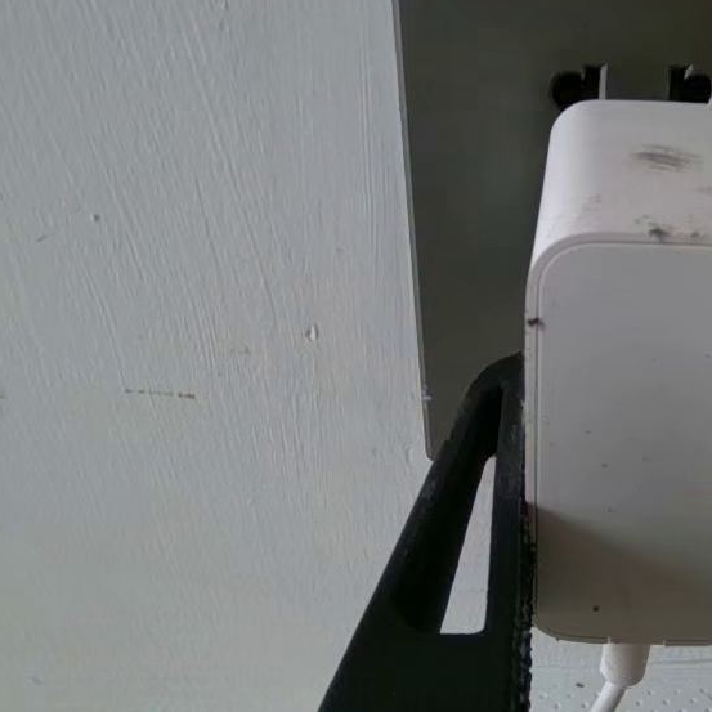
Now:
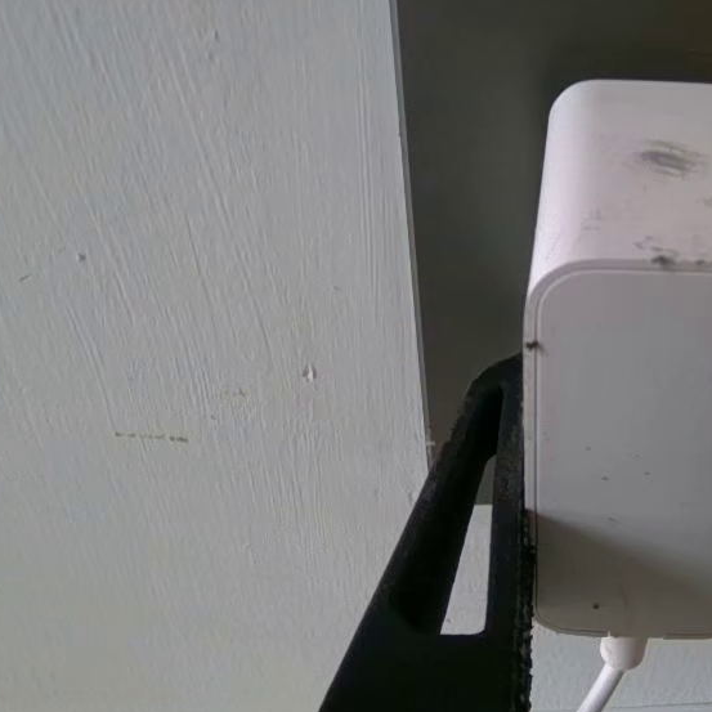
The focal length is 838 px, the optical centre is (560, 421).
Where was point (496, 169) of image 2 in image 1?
[489, 134]
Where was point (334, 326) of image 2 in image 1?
[335, 287]
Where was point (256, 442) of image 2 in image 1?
[260, 399]
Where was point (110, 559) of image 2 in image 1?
[118, 514]
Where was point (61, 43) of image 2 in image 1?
[80, 12]
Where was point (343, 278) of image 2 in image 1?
[344, 240]
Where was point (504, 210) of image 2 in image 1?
[496, 173]
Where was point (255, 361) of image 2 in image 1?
[260, 320]
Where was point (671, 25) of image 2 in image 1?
out of view
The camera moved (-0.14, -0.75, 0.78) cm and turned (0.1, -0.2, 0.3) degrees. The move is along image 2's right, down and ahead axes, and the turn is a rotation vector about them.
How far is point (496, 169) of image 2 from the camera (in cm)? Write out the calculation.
Same point in image 1: (489, 134)
Lens distortion: small
With the camera's turn undone = (489, 134) rotated by (-0.1, 0.2, -0.3) degrees = (490, 136)
Parallax in y = 136 - 169 = -33 px
Pixels from centre = 136 - 421 = -285 px
Depth = (focal length * move down - pixels from centre * move ahead) / parallax = (838 * (-0.75) - (-285) * 0.78) / (-33) = (-628.5 - (-222.3)) / (-33) = -406.2 / (-33) = 12.3 cm
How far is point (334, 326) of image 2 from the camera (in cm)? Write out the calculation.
Same point in image 1: (335, 287)
Lens distortion: small
With the camera's turn undone = (335, 287) rotated by (-0.1, 0.2, -0.3) degrees = (338, 290)
Parallax in y = 290 - 326 = -36 px
Pixels from centre = 290 - 421 = -131 px
Depth = (focal length * move down - pixels from centre * move ahead) / parallax = (838 * (-0.75) - (-131) * 0.78) / (-36) = (-628.5 - (-102.18)) / (-36) = -526.32 / (-36) = 14.6 cm
